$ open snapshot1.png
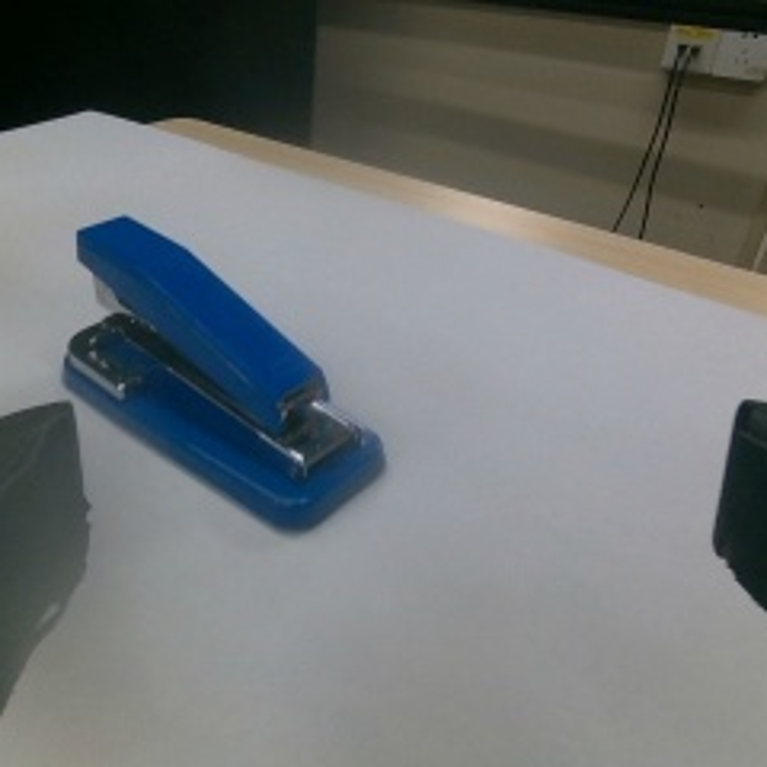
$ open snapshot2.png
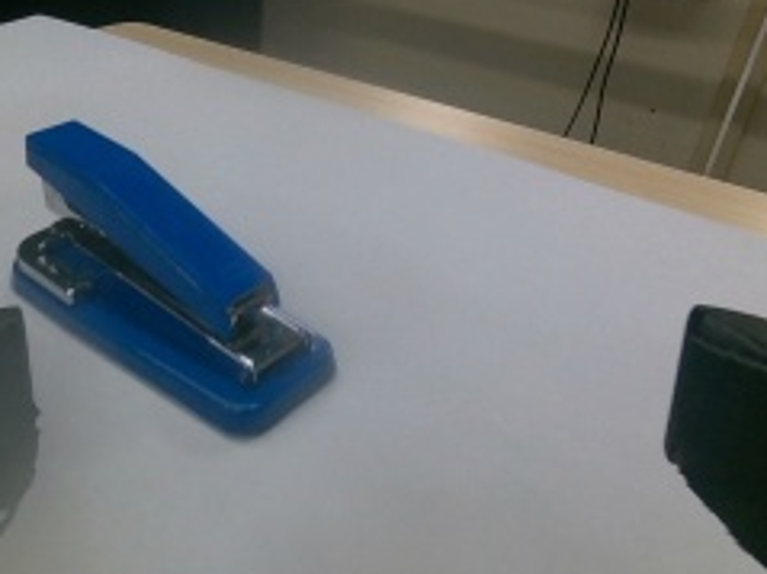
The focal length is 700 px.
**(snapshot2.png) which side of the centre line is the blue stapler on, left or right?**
left

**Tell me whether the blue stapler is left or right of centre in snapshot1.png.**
left

